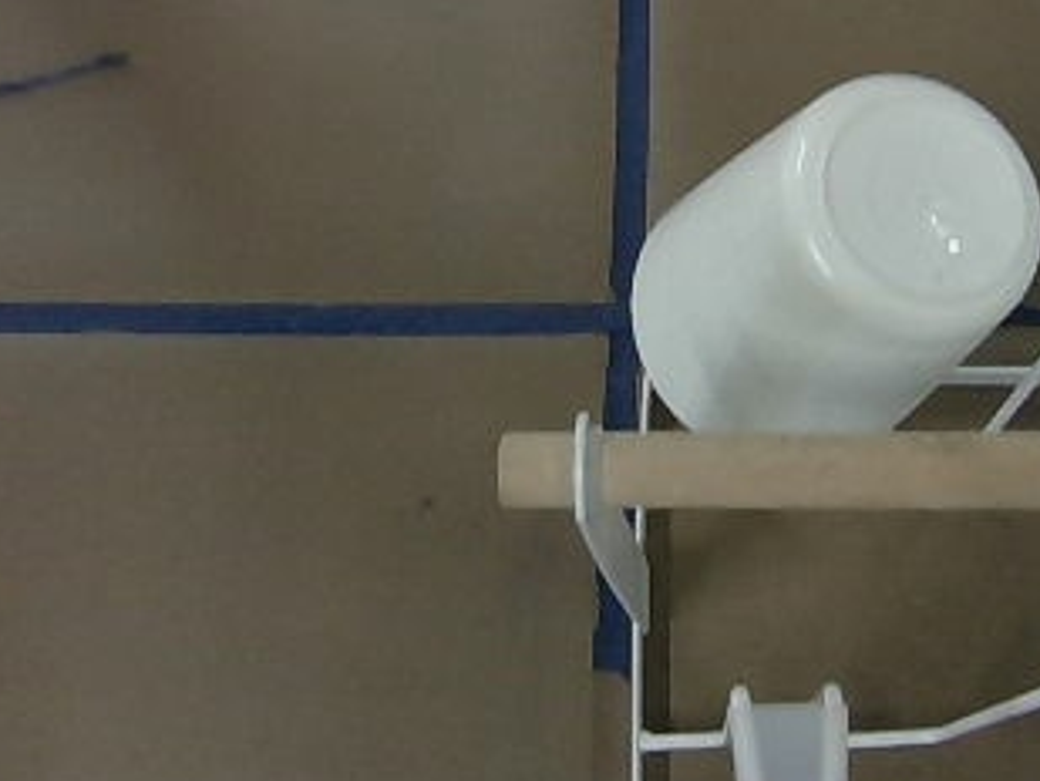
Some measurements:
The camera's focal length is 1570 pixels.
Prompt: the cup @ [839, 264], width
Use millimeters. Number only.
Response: 62

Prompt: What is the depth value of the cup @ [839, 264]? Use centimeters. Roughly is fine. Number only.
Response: 30

